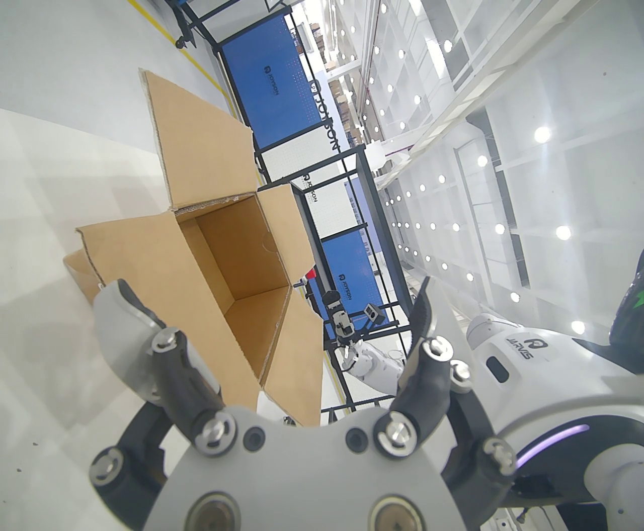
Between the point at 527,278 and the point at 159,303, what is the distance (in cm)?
605.3

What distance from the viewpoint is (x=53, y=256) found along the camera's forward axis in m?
0.245

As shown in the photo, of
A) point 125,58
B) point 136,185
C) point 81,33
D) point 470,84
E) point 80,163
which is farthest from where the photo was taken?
point 470,84

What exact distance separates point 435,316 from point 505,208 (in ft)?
18.939

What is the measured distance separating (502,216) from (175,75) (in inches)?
215.49

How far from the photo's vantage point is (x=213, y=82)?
279.9cm

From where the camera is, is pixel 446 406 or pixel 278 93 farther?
pixel 278 93

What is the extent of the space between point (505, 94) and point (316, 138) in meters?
3.484

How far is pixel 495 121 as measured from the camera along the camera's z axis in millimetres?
4022

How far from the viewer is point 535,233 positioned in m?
3.984

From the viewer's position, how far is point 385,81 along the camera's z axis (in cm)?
521.7

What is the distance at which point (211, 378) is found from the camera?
8.1 centimetres

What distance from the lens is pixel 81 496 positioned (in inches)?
7.45

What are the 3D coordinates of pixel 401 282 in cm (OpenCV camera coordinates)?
(40.3, 5.7, 103.6)

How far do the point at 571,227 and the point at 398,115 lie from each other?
4028 millimetres

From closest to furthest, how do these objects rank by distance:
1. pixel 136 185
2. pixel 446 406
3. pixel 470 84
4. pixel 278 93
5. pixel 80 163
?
1. pixel 446 406
2. pixel 80 163
3. pixel 136 185
4. pixel 278 93
5. pixel 470 84

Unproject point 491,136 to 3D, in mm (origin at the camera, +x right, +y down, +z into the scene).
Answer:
(3362, -2442, 4199)

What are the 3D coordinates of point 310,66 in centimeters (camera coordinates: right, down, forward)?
(2.8, -261.2, 298.4)

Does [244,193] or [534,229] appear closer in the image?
[244,193]

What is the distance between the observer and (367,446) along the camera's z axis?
5.4 cm

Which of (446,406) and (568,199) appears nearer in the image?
(446,406)

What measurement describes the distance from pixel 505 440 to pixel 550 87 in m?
5.176

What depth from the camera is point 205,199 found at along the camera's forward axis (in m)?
0.283
